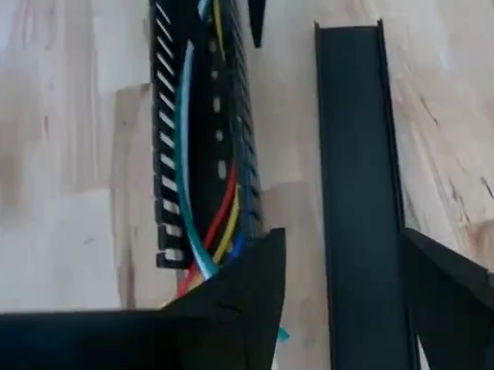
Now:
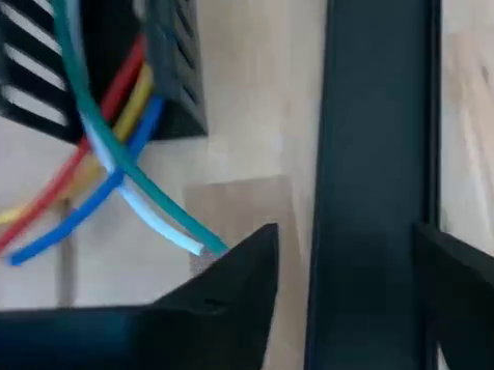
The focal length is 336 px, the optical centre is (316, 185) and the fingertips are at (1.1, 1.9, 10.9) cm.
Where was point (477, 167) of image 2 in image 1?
[426, 161]
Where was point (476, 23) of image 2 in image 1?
[413, 71]
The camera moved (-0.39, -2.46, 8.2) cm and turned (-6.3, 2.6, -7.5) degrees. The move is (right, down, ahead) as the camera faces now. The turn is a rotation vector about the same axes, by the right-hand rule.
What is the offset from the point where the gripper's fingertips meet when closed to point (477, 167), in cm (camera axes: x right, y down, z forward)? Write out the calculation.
In image 1: (426, 161)
Lens distortion: small
With the camera's turn undone = (426, 161) rotated by (6.3, -2.6, 7.5) degrees = (415, 138)
Shift in x = 415 − 477 = -62 px
Pixels from centre = 415 − 316 = 99 px
Depth = (focal length × move right − pixels from centre × move ahead) / shift = (336 × (-0.39) − 99 × 8.2) / (-62) = (-131.04 − 811.8) / (-62) = -942.84 / (-62) = 15.2 cm
Right of the camera = (x − centre x) × depth / focal length = (477 − 316) × 15.2 / 336 = 7.3 cm
Down from the camera = (y − centre y) × depth / focal length = (167 − 185) × 15.2 / 336 = -0.8 cm
Offset = (right, down, depth) − fingertips = (7.3, -0.8, 15.2) − (1.1, 1.9, 10.9) = (6.2, -2.7, 4.3) cm
Between the fingers? no
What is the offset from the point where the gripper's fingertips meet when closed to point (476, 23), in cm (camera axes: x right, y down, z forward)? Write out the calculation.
In image 1: (413, 71)
Lens distortion: small
With the camera's turn undone = (413, 71) rotated by (6.3, -2.6, 7.5) degrees = (417, 43)
Shift in x = 417 − 476 = -59 px
Pixels from centre = 417 − 316 = 101 px
Depth = (focal length × move right − pixels from centre × move ahead) / shift = (336 × (-0.39) − 101 × 8.2) / (-59) = (-131.04 − 828.2) / (-59) = -959.24 / (-59) = 16.3 cm
Right of the camera ≈ 7.9 cm
Down from the camera ≈ -8.0 cm
Offset = (right, down, depth) − fingertips = (7.9, -8.0, 16.3) − (1.1, 1.9, 10.9) = (6.8, -9.9, 5.4) cm
Between the fingers? no
